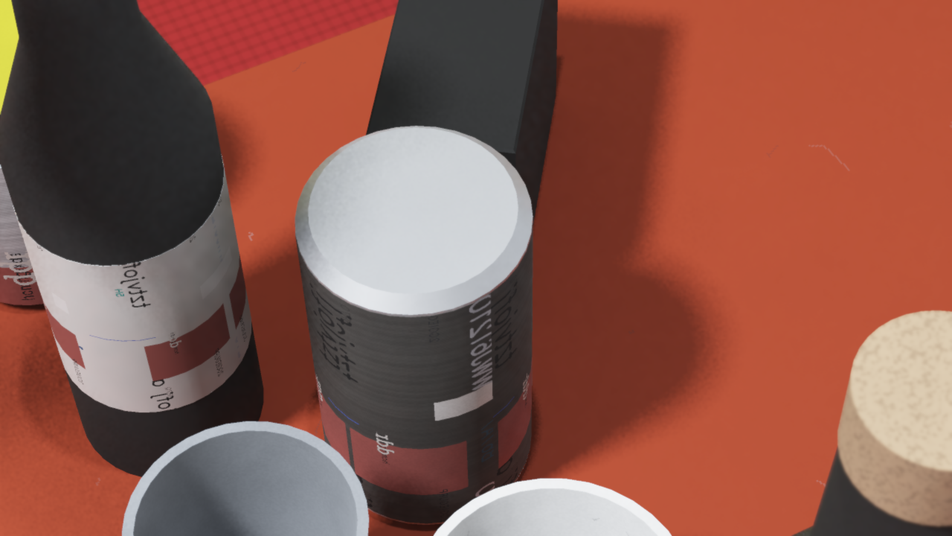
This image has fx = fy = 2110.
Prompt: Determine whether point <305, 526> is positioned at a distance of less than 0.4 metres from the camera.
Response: Nope.

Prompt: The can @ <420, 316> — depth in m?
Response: About 0.567 metres from the camera.

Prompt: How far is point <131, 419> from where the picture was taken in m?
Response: Somewhere near 0.646 metres.

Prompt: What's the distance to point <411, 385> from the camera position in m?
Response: It's about 0.594 metres away.

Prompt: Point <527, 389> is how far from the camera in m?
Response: Point <527, 389> sits about 0.639 metres away.

